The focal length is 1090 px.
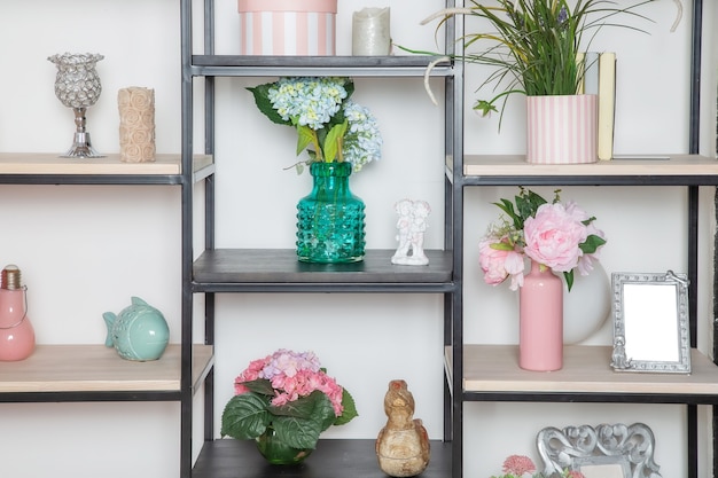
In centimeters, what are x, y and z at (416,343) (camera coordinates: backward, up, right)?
(-277, -26, 15)

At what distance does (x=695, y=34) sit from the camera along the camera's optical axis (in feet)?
8.75

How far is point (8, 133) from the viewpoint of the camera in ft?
8.89

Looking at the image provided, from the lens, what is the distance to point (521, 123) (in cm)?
272

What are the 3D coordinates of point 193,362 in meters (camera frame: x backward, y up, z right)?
(-2.49, -0.28, -0.38)

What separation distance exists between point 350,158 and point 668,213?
0.83 metres

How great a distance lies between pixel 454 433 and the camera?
2369 millimetres

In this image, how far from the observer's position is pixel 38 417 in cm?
278

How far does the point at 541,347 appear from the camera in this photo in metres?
2.44

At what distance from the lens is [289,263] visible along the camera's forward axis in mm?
2533

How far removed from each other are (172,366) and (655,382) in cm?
108

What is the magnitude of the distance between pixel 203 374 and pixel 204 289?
28 centimetres

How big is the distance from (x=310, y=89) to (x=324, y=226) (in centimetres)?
32

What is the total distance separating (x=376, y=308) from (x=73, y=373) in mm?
758

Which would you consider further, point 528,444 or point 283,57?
point 528,444

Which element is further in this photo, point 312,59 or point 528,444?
point 528,444

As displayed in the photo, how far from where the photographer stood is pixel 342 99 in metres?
2.50

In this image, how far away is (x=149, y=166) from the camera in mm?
2350

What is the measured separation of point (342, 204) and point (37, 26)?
89 centimetres

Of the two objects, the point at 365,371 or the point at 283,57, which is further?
the point at 365,371

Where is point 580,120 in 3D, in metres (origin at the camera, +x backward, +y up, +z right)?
(-2.36, 0.25, 0.48)
